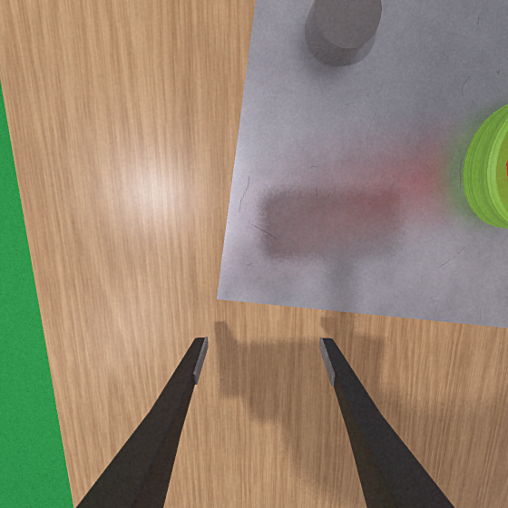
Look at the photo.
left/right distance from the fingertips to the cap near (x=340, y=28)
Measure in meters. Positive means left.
-0.04
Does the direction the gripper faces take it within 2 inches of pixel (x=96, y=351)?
No
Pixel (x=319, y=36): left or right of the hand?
right
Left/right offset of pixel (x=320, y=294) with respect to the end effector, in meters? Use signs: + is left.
-0.04
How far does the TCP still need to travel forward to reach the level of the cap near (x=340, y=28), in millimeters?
49
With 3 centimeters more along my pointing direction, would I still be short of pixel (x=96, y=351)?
No
